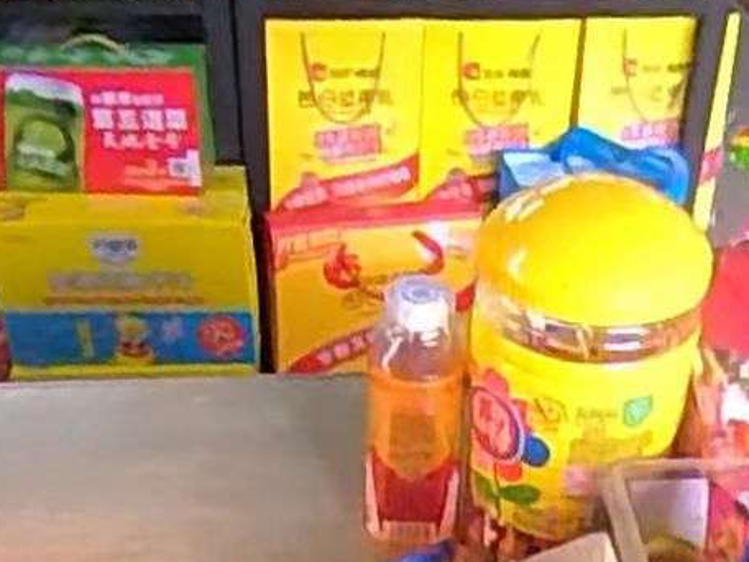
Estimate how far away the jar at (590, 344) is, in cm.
79.1
